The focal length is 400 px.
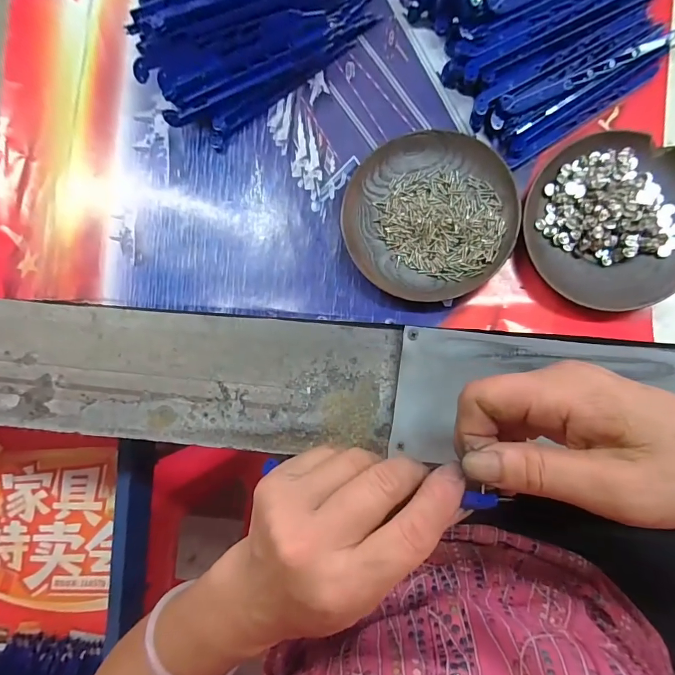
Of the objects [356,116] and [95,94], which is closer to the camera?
[356,116]

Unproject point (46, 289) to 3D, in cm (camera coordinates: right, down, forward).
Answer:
(-22.6, -3.5, 33.1)

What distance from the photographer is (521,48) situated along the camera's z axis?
27.8cm

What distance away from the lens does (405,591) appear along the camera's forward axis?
309 millimetres

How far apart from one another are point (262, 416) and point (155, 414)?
8.3 centimetres

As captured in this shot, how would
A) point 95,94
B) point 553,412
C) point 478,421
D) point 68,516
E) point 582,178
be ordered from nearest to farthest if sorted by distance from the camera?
point 553,412
point 478,421
point 582,178
point 95,94
point 68,516

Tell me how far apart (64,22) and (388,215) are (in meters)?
0.311

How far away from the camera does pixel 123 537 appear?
405 mm

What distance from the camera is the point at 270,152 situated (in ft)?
1.048

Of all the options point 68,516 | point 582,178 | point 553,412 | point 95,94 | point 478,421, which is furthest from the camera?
point 68,516

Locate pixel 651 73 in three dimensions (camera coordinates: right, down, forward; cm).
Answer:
(21.7, -17.8, 28.1)

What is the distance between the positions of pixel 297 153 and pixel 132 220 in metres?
0.137

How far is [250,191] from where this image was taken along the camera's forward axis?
31.8 cm

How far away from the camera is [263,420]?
0.966 ft

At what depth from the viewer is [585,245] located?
0.267 meters

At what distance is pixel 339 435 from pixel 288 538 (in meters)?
0.133

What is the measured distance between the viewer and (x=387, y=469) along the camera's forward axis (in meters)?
0.168

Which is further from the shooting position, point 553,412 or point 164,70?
point 164,70

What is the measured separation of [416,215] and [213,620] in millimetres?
279

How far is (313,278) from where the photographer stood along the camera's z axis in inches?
11.90

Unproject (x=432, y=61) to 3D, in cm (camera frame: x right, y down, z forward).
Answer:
(7.1, -19.8, 30.9)

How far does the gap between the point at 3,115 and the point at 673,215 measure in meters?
0.508

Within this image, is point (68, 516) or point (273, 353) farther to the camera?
point (68, 516)
